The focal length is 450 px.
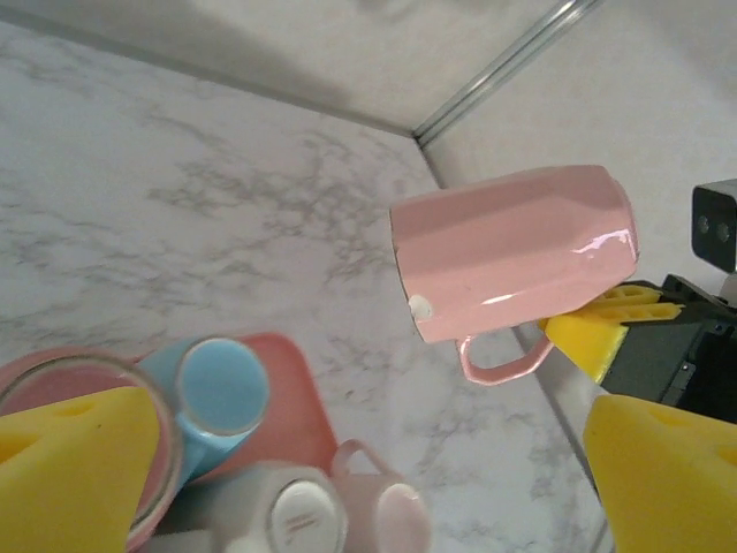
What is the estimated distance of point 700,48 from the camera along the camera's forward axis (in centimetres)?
64.4

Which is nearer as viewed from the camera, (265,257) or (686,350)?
(686,350)

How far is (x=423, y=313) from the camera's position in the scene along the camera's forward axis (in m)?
0.226

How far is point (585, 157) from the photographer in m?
0.750

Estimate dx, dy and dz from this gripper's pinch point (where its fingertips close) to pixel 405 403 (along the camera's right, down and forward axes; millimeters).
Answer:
(42, 113, 402)

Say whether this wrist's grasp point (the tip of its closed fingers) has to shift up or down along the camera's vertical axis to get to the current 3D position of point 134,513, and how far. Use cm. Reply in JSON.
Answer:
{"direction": "down", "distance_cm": 1.8}

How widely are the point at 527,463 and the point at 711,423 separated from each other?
1.970 feet

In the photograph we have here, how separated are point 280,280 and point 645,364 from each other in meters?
0.326

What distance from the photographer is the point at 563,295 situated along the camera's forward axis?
21.7 cm

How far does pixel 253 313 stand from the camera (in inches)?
16.27

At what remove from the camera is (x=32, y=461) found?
64 mm

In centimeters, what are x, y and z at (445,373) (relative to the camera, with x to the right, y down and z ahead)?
(9.9, 12.6, 57.3)

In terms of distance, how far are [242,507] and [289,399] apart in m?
0.167

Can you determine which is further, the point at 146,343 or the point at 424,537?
the point at 146,343

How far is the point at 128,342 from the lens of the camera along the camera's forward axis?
324 mm

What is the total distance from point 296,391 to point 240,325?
7.7 cm

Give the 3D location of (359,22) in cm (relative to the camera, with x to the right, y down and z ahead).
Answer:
(-0.9, -33.1, 58.9)

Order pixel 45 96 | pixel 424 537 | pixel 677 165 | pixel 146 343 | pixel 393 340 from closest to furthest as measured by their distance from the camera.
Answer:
pixel 424 537 → pixel 146 343 → pixel 45 96 → pixel 393 340 → pixel 677 165

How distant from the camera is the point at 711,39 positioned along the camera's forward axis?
2.087ft

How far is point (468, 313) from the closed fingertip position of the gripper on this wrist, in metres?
0.138

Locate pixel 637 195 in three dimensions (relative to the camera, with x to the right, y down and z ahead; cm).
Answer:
(42.7, -12.5, 70.6)

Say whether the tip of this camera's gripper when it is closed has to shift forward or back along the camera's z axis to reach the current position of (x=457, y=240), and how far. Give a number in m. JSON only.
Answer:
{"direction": "forward", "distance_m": 0.121}

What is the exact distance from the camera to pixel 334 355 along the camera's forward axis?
45.7 cm

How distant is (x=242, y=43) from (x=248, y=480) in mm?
501

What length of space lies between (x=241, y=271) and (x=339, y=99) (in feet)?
1.351

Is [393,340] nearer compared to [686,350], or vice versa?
[686,350]

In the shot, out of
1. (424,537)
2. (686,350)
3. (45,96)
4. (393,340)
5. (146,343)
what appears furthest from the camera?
(393,340)
